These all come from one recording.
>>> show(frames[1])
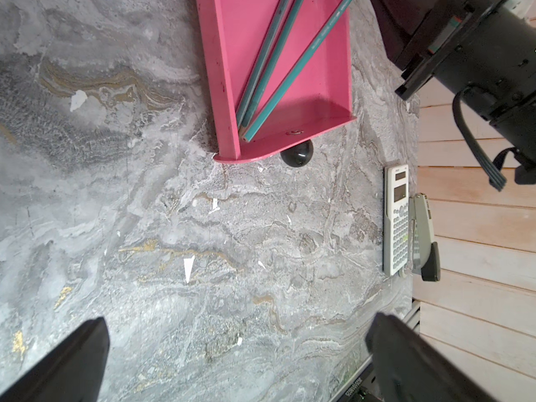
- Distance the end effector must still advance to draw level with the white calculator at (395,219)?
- Around 313 mm.
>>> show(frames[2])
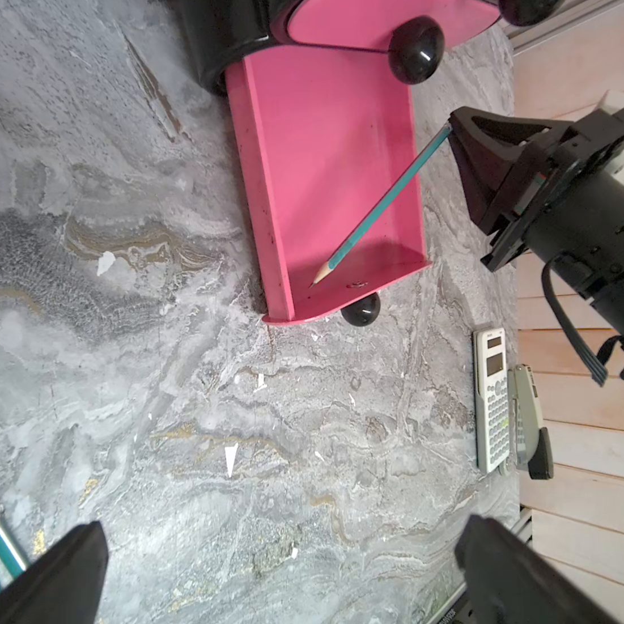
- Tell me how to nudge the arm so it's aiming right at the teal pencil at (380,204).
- Right by 65 mm and up by 36 mm.
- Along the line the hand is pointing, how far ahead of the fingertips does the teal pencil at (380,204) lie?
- Around 197 mm.
